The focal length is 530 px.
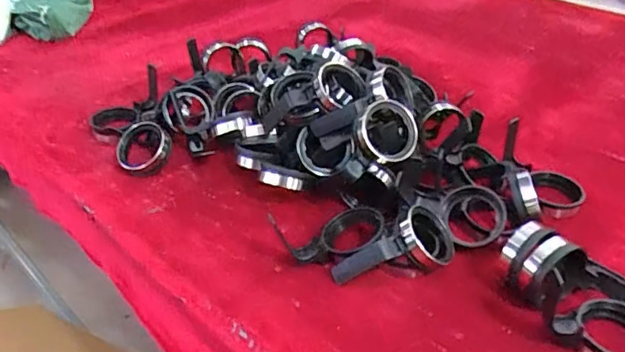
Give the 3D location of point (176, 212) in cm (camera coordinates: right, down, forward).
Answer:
(-17.1, 4.6, 66.2)

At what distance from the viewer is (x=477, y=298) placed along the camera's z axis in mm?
537

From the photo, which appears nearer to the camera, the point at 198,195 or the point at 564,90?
the point at 198,195

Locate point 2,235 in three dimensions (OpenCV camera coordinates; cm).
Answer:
(-101.3, 19.3, 172.6)

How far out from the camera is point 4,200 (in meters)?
1.885

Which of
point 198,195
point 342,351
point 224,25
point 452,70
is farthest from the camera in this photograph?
point 224,25

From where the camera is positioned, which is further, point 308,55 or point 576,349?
point 308,55

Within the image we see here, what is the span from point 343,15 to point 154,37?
55.1 centimetres

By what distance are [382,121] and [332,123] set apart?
6.1cm

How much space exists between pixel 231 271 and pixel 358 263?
0.140 meters

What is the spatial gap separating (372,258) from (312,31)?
26.78 inches

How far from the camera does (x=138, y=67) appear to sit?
993 mm

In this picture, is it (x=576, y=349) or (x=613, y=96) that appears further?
(x=613, y=96)

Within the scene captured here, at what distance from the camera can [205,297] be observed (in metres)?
0.532

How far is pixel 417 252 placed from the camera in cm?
55.5

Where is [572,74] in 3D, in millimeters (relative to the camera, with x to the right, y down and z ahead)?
(494, -193, 1004)

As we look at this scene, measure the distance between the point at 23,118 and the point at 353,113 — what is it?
21.93 inches

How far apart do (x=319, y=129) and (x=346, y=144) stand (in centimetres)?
3.8

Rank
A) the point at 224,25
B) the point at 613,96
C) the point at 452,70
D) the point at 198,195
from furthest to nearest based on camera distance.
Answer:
the point at 224,25 > the point at 452,70 > the point at 613,96 > the point at 198,195

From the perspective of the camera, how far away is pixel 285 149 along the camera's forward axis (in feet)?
2.238

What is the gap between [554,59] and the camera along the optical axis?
1.049 m

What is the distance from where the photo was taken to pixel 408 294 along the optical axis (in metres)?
0.544

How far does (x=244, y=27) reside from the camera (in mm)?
1479
